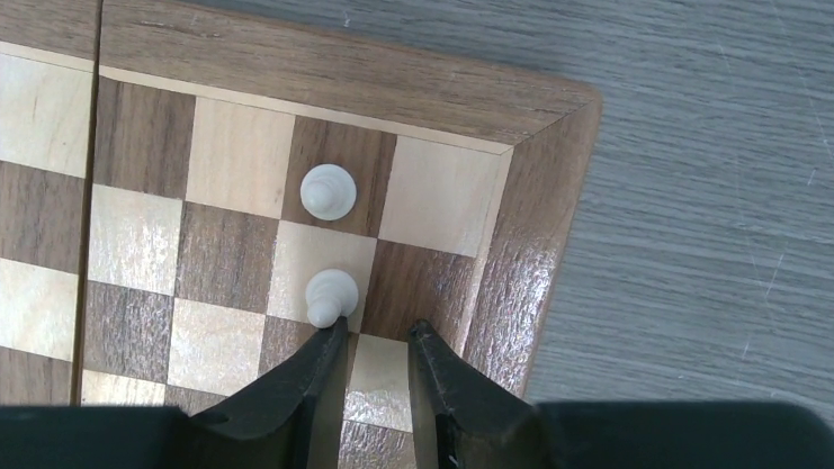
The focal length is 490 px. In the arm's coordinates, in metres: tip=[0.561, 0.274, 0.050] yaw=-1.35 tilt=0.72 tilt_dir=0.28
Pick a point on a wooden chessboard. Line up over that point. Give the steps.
Wooden chessboard: at (242, 99)
Going straight down, the gripper lands at: (375, 325)
Gap right in the picture ≈ -0.038 m
Gap up in the picture ≈ 0.067 m
Picture right, in the arm's axes = (cos(yaw), sin(yaw)) = (cos(-1.35), sin(-1.35)) = (0.219, -0.976)
Picture up, in the arm's axes = (-sin(yaw), cos(yaw)) = (0.976, 0.219)
Move = gap right × picture right + gap up × picture up = -0.038 × (0.219, -0.976) + 0.067 × (0.976, 0.219) = (0.057, 0.052) m
Goal = tip + move = (0.561, 0.274) + (0.057, 0.052) = (0.618, 0.326) m
Length of the move = √(0.057² + 0.052²) = 0.077 m
Lined up before moving (within 0.02 m)? 0.077 ≥ 0.02, so no
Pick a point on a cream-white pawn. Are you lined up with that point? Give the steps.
Cream-white pawn: at (332, 294)
Going straight down, the gripper lands at: (375, 325)
Gap right in the picture ≈ -0.013 m
Gap up in the picture ≈ 0.010 m
Picture right, in the arm's axes = (cos(yaw), sin(yaw)) = (cos(-1.35), sin(-1.35)) = (0.219, -0.976)
Picture up, in the arm's axes = (-sin(yaw), cos(yaw)) = (0.976, 0.219)
Move = gap right × picture right + gap up × picture up = -0.013 × (0.219, -0.976) + 0.010 × (0.976, 0.219) = (0.007, 0.015) m
Goal = tip + move = (0.561, 0.274) + (0.007, 0.015) = (0.568, 0.289) m
Length of the move = √(0.007² + 0.015²) = 0.017 m
Lined up (within 0.02 m)? 0.017 < 0.02, so yes
